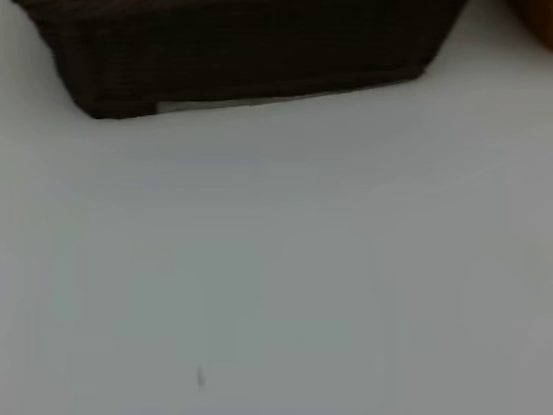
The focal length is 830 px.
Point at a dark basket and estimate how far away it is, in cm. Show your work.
Pixel: (244, 51)
Opposite edges: (45, 43), (442, 43)
Size in the image = 442 - 45 = 397 px
True size ≈ 24.4 cm
Distance from the camera = focal length × true size / size in the image = 830 × 24.4 / 397 = 51.0 cm
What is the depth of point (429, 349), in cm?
42.8
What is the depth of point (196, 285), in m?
0.452
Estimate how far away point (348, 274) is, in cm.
45.7
